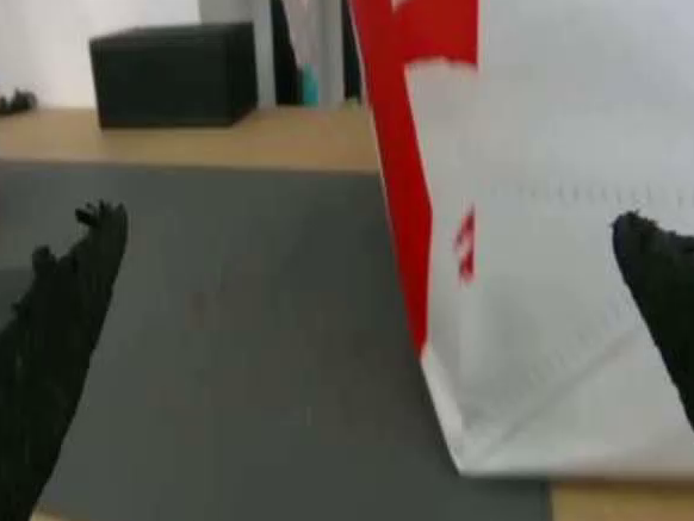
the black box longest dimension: 22.5 centimeters
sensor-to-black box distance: 78.5 centimeters
